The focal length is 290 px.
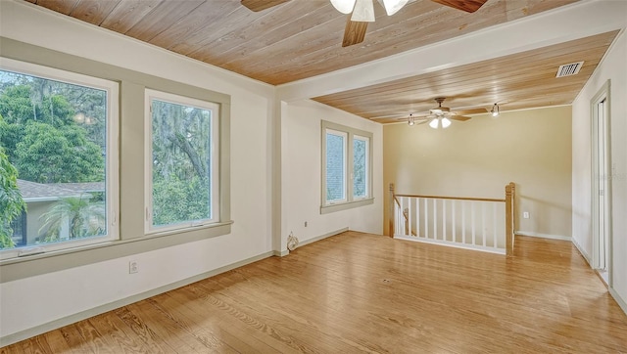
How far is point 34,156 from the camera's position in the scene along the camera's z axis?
7.70 feet

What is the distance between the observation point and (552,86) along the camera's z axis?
4086mm

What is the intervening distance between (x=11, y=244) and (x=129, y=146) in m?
1.16

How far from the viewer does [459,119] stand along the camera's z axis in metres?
5.21

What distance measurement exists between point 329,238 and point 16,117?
4.45 m

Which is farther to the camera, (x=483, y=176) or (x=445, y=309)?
(x=483, y=176)

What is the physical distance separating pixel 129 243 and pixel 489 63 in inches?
166

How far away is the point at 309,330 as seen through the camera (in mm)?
2391

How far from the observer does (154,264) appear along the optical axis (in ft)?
9.84

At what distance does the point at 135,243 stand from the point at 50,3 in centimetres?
213

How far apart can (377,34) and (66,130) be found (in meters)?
2.91

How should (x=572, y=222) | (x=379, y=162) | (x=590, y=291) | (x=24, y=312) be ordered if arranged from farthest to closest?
(x=379, y=162)
(x=572, y=222)
(x=590, y=291)
(x=24, y=312)

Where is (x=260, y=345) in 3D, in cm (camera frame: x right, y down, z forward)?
(-41, 129, 218)

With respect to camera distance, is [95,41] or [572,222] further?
[572,222]

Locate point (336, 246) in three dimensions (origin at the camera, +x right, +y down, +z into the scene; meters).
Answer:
(0.39, 1.20, 4.87)

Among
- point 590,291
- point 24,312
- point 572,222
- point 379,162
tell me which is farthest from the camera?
point 379,162

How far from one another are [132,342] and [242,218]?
1.91 m

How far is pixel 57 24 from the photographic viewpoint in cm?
236

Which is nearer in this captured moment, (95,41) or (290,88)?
(95,41)

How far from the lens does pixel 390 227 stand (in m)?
5.54

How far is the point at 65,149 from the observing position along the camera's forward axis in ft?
8.18

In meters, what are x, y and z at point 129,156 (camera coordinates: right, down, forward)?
(-1.82, -0.20, 2.82)

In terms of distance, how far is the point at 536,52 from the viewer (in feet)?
9.37
